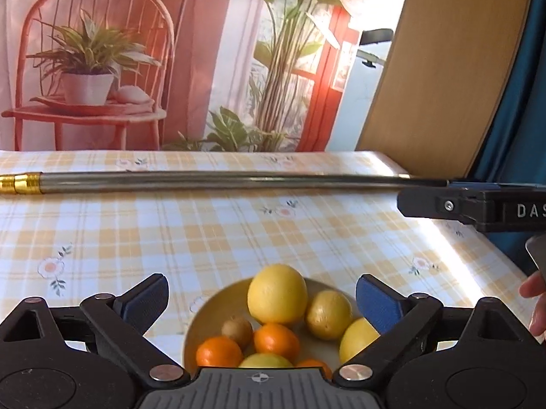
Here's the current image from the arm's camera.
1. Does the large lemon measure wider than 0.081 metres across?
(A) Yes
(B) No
B
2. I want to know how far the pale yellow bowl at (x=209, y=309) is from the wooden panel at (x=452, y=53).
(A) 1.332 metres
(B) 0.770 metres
B
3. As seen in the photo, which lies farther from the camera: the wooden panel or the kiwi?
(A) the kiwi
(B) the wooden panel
B
